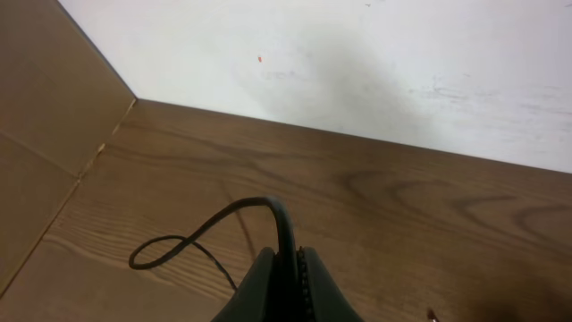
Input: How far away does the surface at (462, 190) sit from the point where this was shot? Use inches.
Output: 19.9
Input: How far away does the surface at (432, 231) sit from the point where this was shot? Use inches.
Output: 18.8
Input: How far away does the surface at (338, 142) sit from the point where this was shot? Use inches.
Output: 22.8
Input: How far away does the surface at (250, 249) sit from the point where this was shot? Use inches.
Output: 19.5
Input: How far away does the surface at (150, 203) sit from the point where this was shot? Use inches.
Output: 22.0
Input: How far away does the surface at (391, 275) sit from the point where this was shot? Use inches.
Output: 17.7
